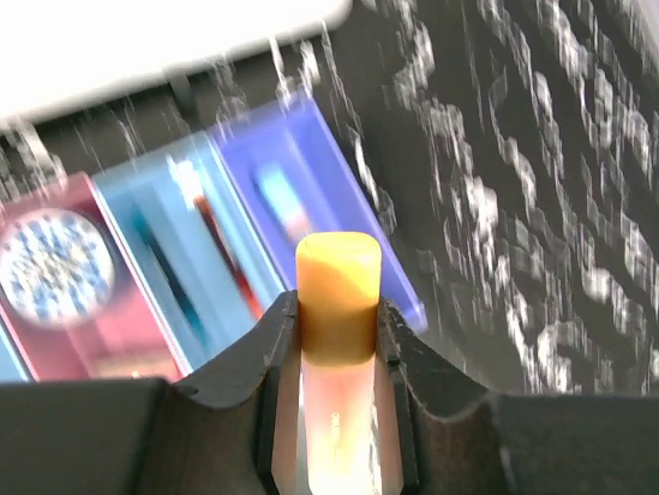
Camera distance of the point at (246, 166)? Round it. ~37 cm
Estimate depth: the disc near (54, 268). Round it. ~27 cm
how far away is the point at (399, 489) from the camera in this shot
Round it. ~7 cm
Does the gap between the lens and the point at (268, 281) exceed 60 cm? no
